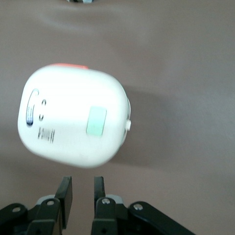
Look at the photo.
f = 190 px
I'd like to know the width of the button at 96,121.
2.7cm
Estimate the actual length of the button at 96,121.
4.6cm
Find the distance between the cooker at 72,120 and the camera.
30.0cm
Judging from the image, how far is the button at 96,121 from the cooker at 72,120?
4.0cm
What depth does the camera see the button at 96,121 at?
29.5cm
